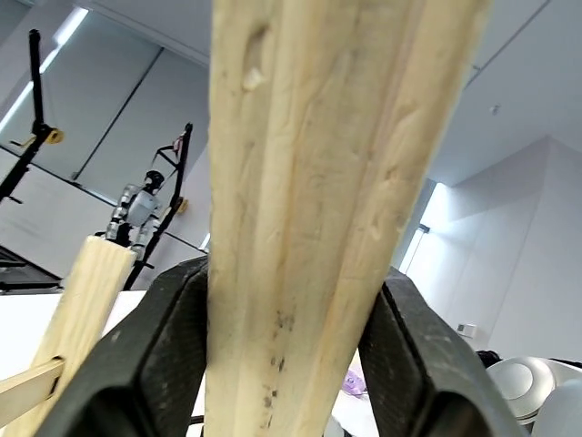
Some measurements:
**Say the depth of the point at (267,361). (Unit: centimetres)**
7.4 cm

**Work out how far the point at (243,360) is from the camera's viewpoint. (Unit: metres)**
0.075 m

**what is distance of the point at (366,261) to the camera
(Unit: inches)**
2.5 in

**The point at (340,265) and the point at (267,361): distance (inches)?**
1.3 in

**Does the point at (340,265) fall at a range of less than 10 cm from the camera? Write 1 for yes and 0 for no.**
1

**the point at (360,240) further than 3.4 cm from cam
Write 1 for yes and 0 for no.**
1

